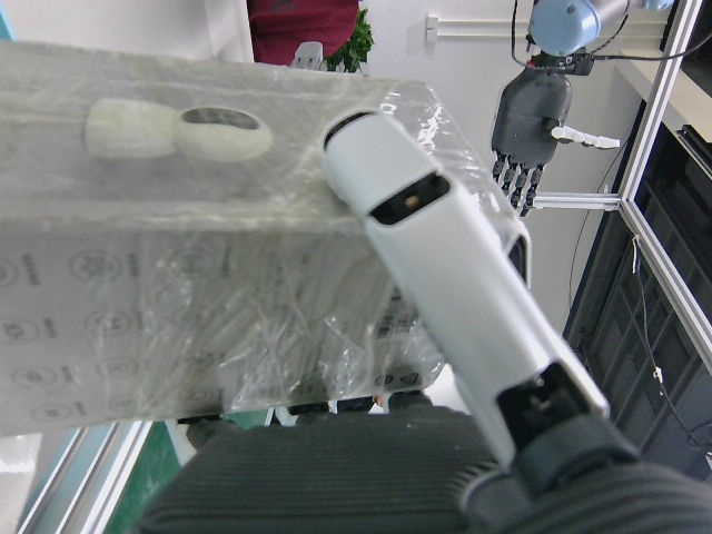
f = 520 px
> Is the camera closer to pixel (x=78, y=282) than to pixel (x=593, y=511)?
no
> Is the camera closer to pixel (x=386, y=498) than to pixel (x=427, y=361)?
yes
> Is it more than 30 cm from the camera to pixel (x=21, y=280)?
no
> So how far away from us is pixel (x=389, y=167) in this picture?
11.0 cm
